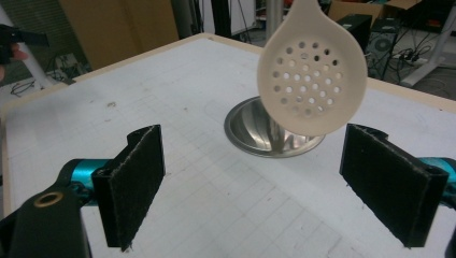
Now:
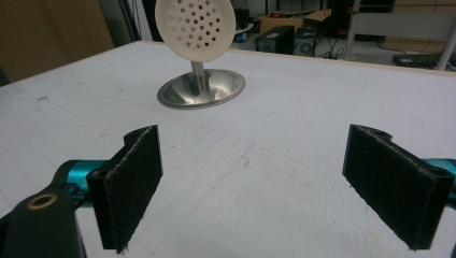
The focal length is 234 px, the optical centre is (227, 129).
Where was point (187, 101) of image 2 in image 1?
[257, 142]
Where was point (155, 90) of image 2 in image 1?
[222, 116]
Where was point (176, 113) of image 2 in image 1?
[246, 158]
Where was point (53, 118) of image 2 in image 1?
[120, 136]
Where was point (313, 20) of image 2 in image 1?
[396, 8]
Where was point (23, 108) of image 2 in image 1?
[94, 113]
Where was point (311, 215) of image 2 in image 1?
out of view
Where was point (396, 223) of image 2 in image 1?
on the gripper
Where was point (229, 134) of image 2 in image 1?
[309, 211]
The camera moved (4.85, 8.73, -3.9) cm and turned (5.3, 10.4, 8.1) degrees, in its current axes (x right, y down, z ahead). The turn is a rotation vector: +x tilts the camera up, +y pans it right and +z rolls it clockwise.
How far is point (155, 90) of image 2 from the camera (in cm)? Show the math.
In image 1: (222, 116)
Lens distortion: small
Without the rotation = (222, 116) rotated by (-5.3, -10.4, -8.1) degrees = (179, 142)
Parallax in y = 142 − 90 = 52 px
Pixels from centre = 142 − 129 = 13 px
Depth = (focal length × move down − pixels from centre × move ahead) ÷ parallax = (234 × 8.73 − 13 × (-3.9)) ÷ 52 = (2042.82 − (-50.7)) ÷ 52 = 2093.52 ÷ 52 = 40.3 cm
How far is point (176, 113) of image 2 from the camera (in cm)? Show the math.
In image 1: (246, 158)
Lens distortion: small
Without the rotation = (246, 158) rotated by (-5.3, -10.4, -8.1) degrees = (209, 180)
Parallax in y = 180 − 113 = 67 px
Pixels from centre = 180 − 129 = 51 px
Depth = (focal length × move down − pixels from centre × move ahead) ÷ parallax = (234 × 8.73 − 51 × (-3.9)) ÷ 67 = (2042.82 − (-198.9)) ÷ 67 = 2241.72 ÷ 67 = 33.5 cm
